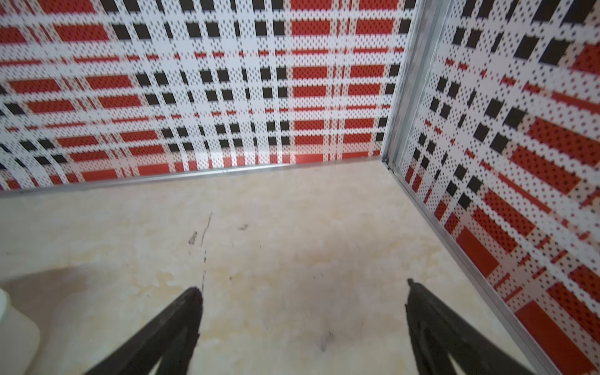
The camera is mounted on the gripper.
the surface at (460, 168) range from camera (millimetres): 342
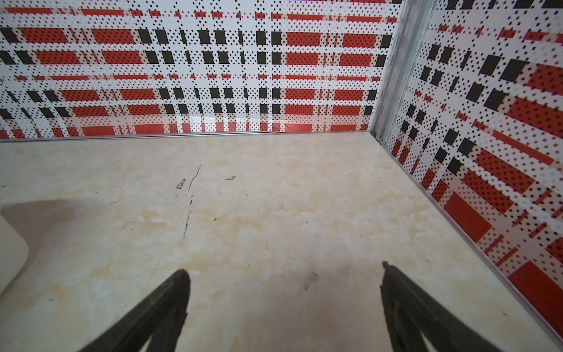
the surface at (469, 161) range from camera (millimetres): 291
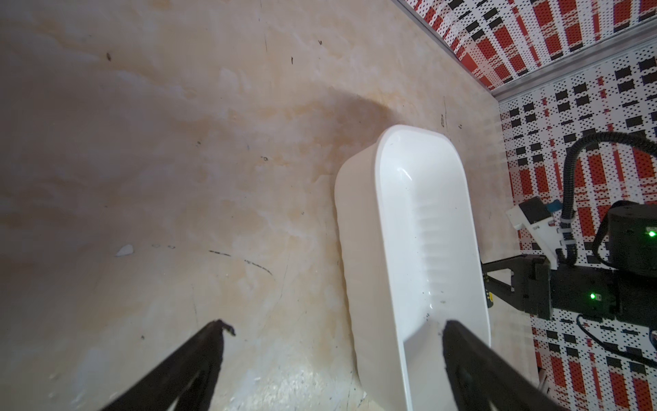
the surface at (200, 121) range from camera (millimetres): 165
